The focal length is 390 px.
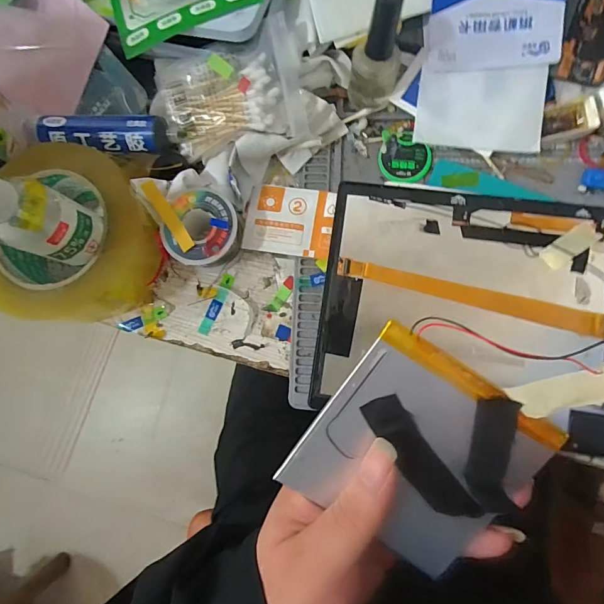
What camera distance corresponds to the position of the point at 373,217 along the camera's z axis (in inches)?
10.51

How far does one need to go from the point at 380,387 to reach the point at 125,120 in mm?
250

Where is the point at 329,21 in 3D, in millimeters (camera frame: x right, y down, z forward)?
(18, -188, 259)

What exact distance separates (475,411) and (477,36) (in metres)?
0.251

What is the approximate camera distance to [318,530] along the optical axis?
174mm

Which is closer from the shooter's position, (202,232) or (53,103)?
(202,232)

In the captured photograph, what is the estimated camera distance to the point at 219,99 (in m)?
0.269

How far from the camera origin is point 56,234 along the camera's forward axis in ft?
0.733

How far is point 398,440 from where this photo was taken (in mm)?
175

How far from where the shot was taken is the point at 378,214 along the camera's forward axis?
10.51 inches

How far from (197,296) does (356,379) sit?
165 mm

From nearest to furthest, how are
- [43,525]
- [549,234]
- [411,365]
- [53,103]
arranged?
[411,365] → [549,234] → [53,103] → [43,525]

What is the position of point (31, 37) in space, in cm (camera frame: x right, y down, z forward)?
(-19.6, -19.2, 28.2)

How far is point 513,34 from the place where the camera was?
25.9 cm

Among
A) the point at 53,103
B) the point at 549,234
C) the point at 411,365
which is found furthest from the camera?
the point at 53,103

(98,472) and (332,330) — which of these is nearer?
(332,330)

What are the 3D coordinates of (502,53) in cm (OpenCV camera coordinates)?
(13.8, -17.0, 26.3)

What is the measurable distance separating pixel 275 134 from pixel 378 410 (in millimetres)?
197

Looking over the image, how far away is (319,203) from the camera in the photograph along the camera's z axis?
0.282 metres

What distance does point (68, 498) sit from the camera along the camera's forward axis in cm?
111.0

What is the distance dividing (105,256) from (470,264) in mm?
243

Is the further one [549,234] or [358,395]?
[549,234]

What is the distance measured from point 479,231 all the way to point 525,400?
0.433 ft
